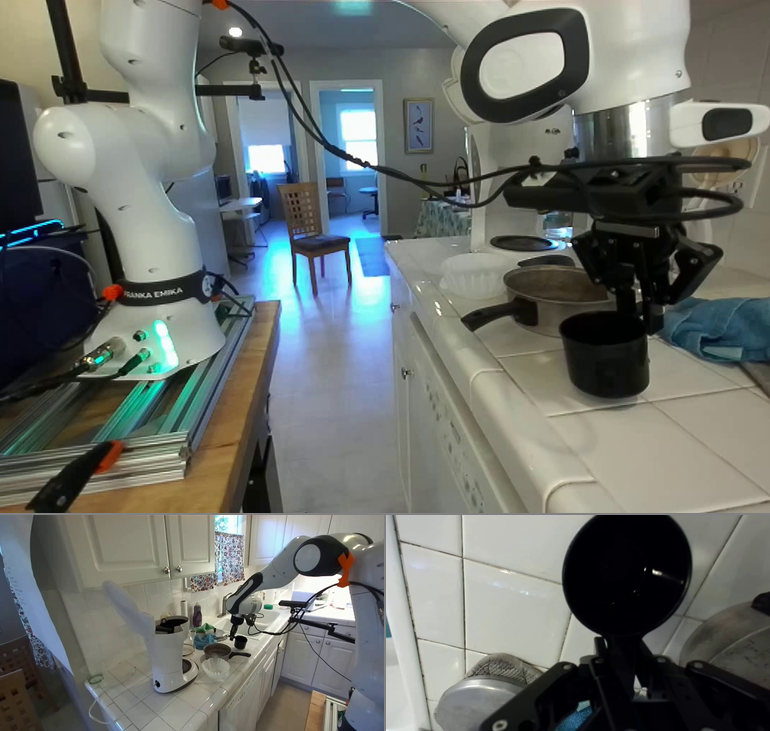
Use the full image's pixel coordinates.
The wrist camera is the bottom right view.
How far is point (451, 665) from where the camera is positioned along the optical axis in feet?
0.905

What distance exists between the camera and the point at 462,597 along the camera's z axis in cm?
22.4

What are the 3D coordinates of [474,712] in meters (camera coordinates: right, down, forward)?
(-0.129, 0.107, 0.269)

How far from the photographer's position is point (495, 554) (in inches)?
7.84

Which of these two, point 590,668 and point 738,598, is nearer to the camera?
point 590,668

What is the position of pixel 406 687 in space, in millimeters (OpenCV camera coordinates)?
(-238, 86, 302)

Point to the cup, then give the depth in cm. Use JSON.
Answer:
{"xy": [626, 575], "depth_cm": 17.8}

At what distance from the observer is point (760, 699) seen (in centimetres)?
9.4

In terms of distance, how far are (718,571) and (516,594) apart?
18.8 centimetres

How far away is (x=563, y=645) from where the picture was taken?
24.9 cm

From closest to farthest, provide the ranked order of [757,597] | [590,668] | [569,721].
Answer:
1. [590,668]
2. [757,597]
3. [569,721]

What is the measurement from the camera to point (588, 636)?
0.240 meters

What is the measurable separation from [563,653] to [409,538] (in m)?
0.182

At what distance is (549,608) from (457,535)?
103 mm

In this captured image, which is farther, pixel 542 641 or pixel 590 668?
pixel 542 641

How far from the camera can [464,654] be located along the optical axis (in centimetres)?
26.6

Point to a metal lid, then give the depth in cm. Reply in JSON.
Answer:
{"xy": [479, 701], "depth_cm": 26.0}

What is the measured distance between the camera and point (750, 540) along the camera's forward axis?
182 mm

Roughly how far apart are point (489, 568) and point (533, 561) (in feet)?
0.143
